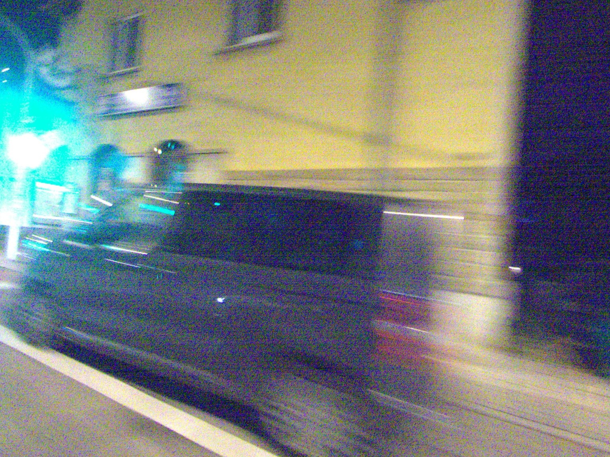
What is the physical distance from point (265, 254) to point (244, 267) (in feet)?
0.77

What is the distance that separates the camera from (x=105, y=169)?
1033 centimetres

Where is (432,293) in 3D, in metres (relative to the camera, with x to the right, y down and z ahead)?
(0.80, 0.39, 2.38)

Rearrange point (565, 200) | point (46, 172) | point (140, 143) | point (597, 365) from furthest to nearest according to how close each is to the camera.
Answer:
point (565, 200)
point (46, 172)
point (140, 143)
point (597, 365)

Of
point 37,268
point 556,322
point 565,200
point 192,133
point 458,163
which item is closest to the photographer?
point 37,268

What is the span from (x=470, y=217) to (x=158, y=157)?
7193 millimetres

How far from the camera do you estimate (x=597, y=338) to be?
26.6 feet

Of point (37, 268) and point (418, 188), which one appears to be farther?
point (418, 188)

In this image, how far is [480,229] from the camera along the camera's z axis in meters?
5.50

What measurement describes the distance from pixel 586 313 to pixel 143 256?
14296 mm

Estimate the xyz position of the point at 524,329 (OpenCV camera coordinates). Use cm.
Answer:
(470, 210, 814)

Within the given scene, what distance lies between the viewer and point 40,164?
69.7ft

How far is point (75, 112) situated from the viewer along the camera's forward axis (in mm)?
10578

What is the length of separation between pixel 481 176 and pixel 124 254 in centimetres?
482

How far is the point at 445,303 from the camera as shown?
104 inches

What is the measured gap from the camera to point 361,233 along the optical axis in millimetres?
2528

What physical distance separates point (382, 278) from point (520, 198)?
56597mm

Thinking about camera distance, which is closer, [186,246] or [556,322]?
[186,246]

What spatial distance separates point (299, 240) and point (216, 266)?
2.32 feet

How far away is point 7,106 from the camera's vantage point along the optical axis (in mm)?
20226

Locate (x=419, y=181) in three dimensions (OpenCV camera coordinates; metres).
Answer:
(1.79, -0.72, 5.98)

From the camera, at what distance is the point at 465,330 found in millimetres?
5455

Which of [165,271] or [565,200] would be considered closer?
[165,271]
